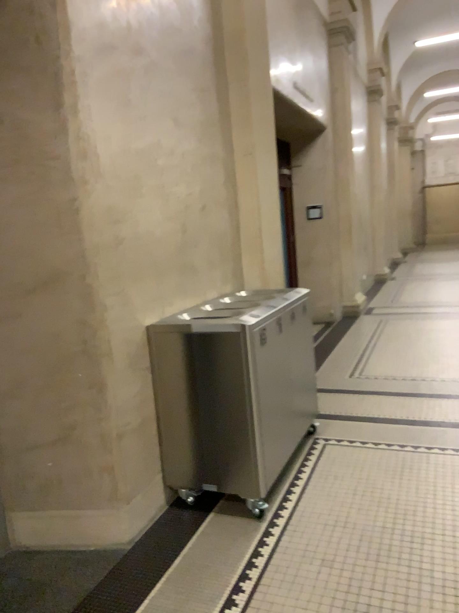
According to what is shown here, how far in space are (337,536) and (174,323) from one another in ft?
4.20

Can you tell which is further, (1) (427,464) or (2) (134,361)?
(1) (427,464)

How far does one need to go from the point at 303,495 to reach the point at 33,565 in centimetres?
137

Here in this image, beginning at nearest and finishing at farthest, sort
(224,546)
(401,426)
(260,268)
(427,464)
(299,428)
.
(224,546) → (427,464) → (299,428) → (401,426) → (260,268)

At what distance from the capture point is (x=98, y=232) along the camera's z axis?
232cm

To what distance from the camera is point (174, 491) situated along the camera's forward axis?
283 centimetres

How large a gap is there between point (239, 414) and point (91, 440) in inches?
28.1

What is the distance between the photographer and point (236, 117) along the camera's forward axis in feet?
12.3

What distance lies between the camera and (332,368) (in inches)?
195

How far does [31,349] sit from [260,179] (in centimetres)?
231

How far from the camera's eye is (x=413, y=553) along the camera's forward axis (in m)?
2.22

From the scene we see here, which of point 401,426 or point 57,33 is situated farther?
point 401,426

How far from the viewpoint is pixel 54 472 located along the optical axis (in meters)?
2.45

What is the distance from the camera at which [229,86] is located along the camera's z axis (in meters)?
3.70

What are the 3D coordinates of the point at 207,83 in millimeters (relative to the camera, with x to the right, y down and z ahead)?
(-152, -1490, 3467)

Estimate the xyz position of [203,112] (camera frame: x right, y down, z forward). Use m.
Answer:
(-0.18, -1.27, 3.39)

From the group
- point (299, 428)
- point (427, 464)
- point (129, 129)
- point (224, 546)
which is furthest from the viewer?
point (299, 428)

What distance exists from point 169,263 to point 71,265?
740 mm

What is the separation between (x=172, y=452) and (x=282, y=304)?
3.34 feet

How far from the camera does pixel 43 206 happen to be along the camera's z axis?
225 centimetres

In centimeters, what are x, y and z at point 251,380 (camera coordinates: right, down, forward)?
(10, 37, 251)

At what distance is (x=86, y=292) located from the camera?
2287 millimetres

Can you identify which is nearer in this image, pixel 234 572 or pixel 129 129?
pixel 234 572
